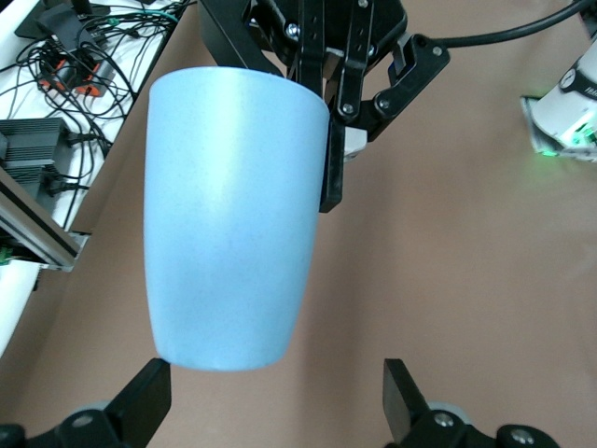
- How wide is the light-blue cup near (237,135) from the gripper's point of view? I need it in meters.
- 0.072 m.
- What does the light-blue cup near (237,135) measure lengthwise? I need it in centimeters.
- 11.6 cm.
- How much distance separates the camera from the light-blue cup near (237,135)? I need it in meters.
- 0.137 m.
